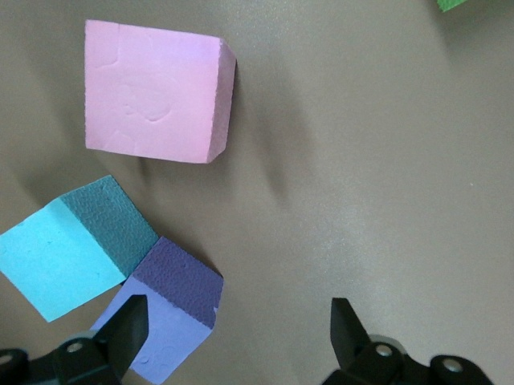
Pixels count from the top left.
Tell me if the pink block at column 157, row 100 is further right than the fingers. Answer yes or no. no
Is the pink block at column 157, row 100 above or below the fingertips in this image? above
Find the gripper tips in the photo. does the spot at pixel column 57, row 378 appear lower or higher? lower
